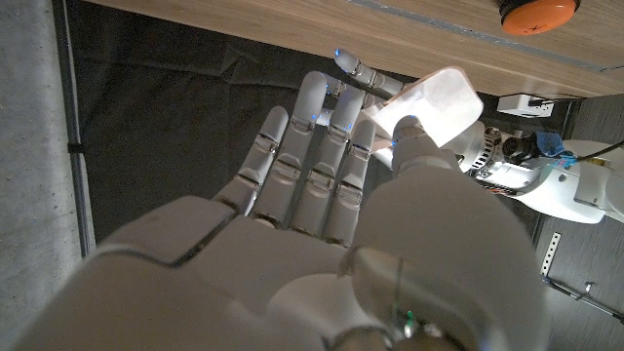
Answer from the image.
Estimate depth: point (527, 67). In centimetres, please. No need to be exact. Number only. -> 52
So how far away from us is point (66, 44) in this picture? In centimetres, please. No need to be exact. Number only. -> 53
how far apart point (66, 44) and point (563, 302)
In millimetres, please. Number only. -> 2759
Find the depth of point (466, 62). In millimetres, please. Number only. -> 533
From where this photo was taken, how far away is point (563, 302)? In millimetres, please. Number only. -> 1515
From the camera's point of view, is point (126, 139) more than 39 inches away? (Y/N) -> N.
